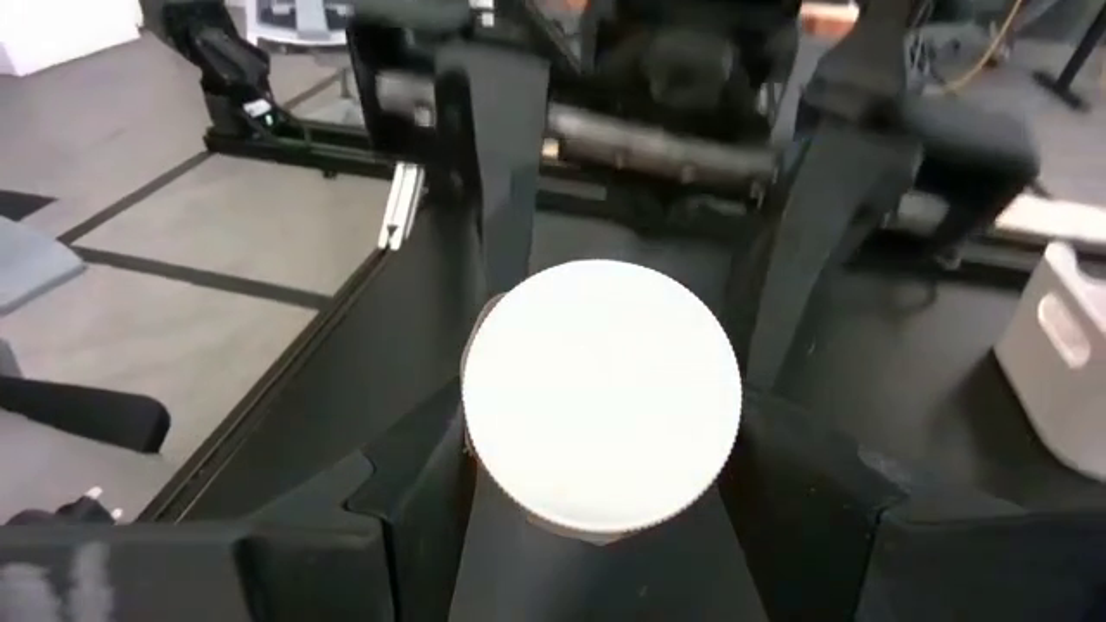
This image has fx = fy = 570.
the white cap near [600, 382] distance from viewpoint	3.5 inches.
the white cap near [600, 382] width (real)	1.7 inches.
